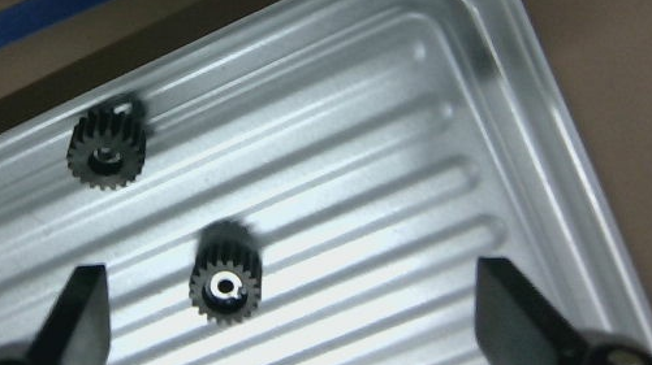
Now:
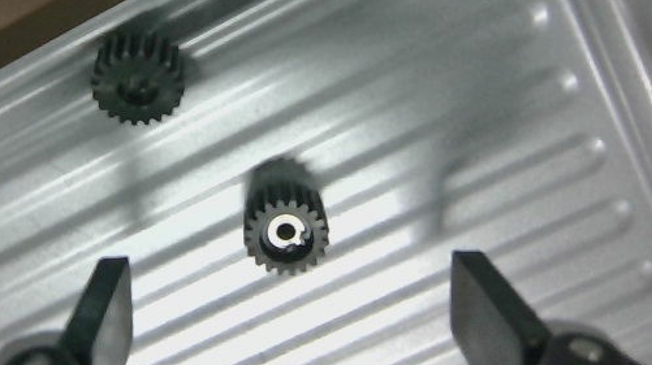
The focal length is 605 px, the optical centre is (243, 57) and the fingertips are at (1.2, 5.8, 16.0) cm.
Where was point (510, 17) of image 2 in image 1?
[421, 112]
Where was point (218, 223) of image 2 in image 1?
[171, 274]
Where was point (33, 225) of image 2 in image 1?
[15, 266]
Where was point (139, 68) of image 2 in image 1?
[107, 143]
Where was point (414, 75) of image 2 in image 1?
[340, 157]
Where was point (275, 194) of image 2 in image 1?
[216, 253]
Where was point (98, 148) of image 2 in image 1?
[72, 204]
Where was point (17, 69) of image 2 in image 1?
[8, 137]
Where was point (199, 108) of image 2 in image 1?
[158, 175]
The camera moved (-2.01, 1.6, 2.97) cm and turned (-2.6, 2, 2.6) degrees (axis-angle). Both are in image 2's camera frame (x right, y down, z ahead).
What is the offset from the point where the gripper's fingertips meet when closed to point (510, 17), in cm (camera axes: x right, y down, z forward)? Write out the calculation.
Same point in image 1: (421, 112)
Lens distortion: small
Without the rotation = (421, 112) rotated by (2.6, -2, -2.6) degrees = (399, 76)
Shift in x = 399 − 510 = -111 px
Pixels from centre = 399 − 243 = 156 px
Depth = (focal length × move right − pixels from centre × move ahead) ÷ shift = (605 × (-2.01) − 156 × 2.97) ÷ (-111) = (-1216.05 − 463.32) ÷ (-111) = -1679.37 ÷ (-111) = 15.1 cm
Right of the camera = (x − centre x) × depth ÷ focal length = (510 − 243) × 15.1 ÷ 605 = 6.7 cm
Down from the camera = (y − centre y) × depth ÷ focal length = (17 − 57) × 15.1 ÷ 605 = -1.0 cm
From the fingertips = (right, down, depth) − fingertips = (6.7, -1.0, 15.1) − (1.2, 5.8, 16.0) = (5.5, -6.8, -0.9) cm
Would the fingertips close on that exact spot? no
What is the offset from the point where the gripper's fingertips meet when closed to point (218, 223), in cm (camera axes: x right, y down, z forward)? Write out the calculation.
Same point in image 1: (171, 274)
Lens distortion: small
Without the rotation = (171, 274) rotated by (2.6, -2, -2.6) degrees = (160, 248)
Shift in x = 160 − 218 = -58 px
Pixels from centre = 160 − 243 = -83 px
Depth = (focal length × move right − pixels from centre × move ahead) ÷ shift = (605 × (-2.01) − (-83) × 2.97) ÷ (-58) = (-1216.05 − (-246.51)) ÷ (-58) = -969.54 ÷ (-58) = 16.7 cm
Right of the camera = (x − centre x) × depth ÷ focal length = (218 − 243) × 16.7 ÷ 605 = -0.7 cm
Down from the camera = (y − centre y) × depth ÷ focal length = (223 − 57) × 16.7 ÷ 605 = 4.6 cm
From the fingertips = (right, down, depth) − fingertips = (-0.7, 4.6, 16.7) − (1.2, 5.8, 16.0) = (-1.9, -1.2, 0.7) cm
Would the fingertips close on that exact spot? maybe
